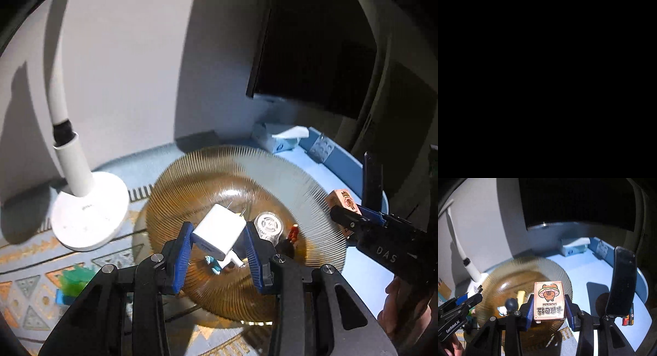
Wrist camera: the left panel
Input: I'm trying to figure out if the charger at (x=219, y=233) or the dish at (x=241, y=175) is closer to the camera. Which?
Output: charger
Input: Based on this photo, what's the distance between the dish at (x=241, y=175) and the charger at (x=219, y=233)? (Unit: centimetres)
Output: 22.1
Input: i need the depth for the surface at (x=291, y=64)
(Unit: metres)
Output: 0.235
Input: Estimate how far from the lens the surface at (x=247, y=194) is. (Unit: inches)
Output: 12.0
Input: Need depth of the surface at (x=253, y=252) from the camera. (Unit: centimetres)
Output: 8.5
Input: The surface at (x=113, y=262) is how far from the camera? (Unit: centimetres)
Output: 17.5
